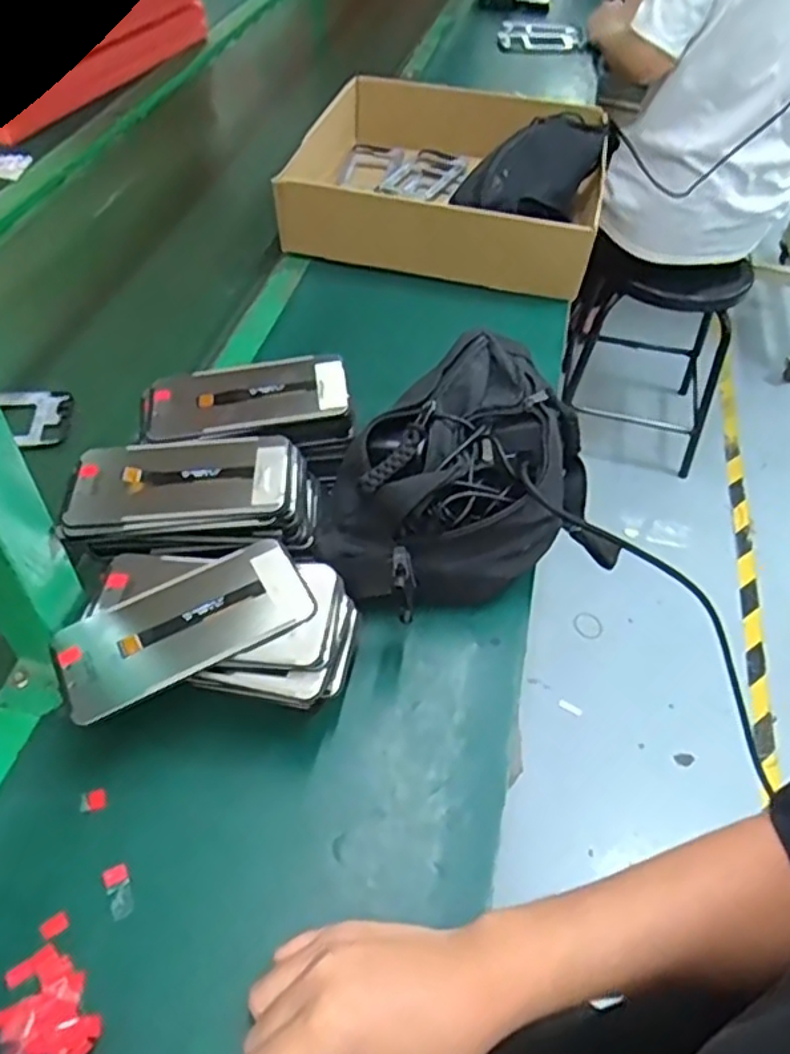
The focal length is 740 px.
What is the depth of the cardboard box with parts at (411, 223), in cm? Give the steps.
Edges: (274, 176), (598, 227)
Physical size ≈ 41.1 cm
Size in the image = √((598 − 274)² + (227 − 176)²) = 328 px
Distance = focal length × physical size / size in the image = 740 × 41.1 / 328 = 92.7 cm
